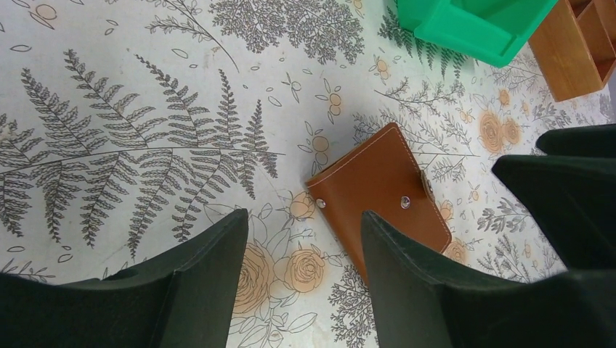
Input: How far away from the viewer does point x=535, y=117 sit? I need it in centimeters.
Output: Around 37.6 cm
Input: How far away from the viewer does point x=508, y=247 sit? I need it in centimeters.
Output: Around 30.8 cm
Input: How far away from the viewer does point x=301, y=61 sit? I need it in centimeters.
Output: Around 21.3 cm
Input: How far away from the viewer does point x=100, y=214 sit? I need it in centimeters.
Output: Around 14.3 cm
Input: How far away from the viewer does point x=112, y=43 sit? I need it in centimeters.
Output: Around 15.6 cm
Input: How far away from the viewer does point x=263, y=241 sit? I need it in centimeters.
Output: Around 18.1 cm
